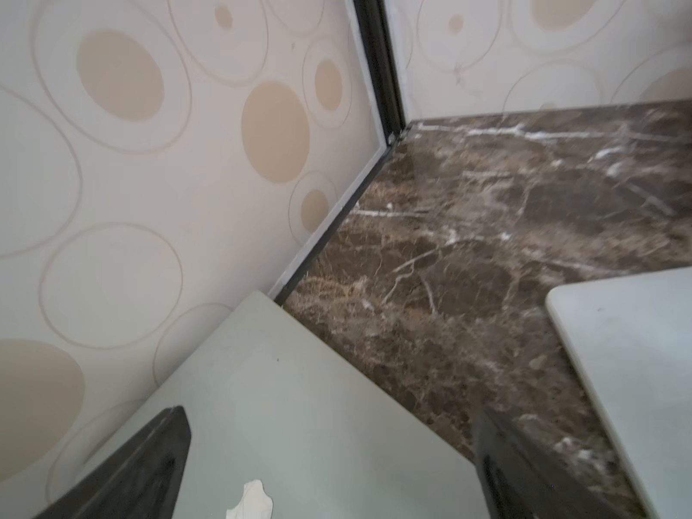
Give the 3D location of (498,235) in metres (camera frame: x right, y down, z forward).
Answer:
(0.135, -0.020, 0.269)

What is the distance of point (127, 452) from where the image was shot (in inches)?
2.78

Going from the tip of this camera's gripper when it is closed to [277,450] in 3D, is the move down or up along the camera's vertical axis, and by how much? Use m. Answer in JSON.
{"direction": "down", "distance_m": 0.069}

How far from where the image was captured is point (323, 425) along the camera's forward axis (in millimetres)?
194

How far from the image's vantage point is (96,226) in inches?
8.60

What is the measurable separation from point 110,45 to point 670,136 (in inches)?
18.63

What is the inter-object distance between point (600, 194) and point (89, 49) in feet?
1.371

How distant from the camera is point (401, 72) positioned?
45.2 centimetres

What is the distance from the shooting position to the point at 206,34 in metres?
0.258

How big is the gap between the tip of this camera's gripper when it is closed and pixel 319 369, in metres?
0.130

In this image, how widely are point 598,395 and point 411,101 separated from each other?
43.7cm

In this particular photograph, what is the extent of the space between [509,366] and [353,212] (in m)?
0.226

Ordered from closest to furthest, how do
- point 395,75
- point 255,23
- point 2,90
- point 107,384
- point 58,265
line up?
1. point 2,90
2. point 58,265
3. point 107,384
4. point 255,23
5. point 395,75

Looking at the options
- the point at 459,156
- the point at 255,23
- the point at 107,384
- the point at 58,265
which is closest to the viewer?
the point at 58,265

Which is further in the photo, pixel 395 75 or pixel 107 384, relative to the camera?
pixel 395 75

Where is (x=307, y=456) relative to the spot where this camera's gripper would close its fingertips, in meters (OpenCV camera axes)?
(-0.019, 0.068, 0.089)

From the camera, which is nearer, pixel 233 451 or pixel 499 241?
pixel 233 451

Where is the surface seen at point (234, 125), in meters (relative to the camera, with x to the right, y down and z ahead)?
(-0.117, -0.131, 0.295)

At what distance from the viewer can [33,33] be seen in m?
0.173

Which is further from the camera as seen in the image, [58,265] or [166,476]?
[58,265]

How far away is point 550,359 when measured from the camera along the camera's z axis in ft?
0.636

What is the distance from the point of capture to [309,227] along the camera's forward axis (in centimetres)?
40.9

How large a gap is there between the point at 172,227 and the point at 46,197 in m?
0.088

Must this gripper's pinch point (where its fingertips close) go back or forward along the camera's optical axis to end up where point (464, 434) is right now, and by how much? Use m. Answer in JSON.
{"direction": "forward", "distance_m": 0.085}

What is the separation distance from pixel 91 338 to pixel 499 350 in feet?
1.043

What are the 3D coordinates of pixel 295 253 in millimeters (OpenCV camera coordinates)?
(-71, -8, 396)

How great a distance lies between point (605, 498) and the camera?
14.8cm
